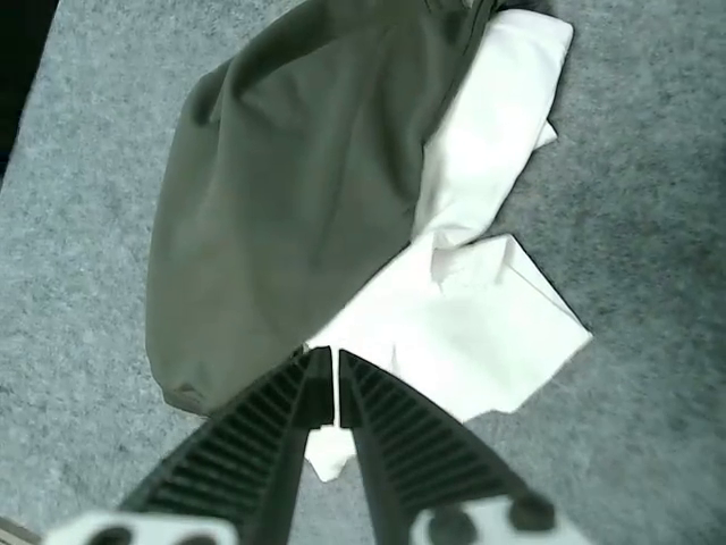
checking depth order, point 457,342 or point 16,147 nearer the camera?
Point 457,342.
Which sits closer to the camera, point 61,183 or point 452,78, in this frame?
Point 452,78.
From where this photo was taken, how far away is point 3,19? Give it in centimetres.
About 37.9 cm.
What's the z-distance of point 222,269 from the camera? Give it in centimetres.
About 27.4 cm.
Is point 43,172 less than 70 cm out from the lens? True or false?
True.
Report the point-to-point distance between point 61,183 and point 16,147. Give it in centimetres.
About 5.4 cm.
